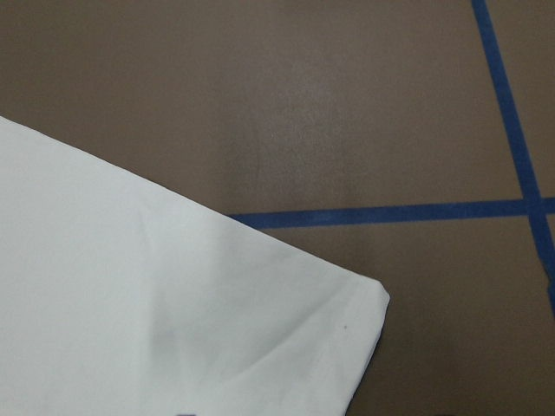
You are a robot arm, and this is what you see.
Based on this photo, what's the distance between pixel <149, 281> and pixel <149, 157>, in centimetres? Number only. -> 8.0
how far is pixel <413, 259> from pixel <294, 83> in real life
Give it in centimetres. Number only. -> 13.6
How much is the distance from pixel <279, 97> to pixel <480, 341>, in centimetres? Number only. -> 18.4
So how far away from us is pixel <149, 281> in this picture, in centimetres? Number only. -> 22.6
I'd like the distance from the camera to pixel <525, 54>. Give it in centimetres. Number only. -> 26.4
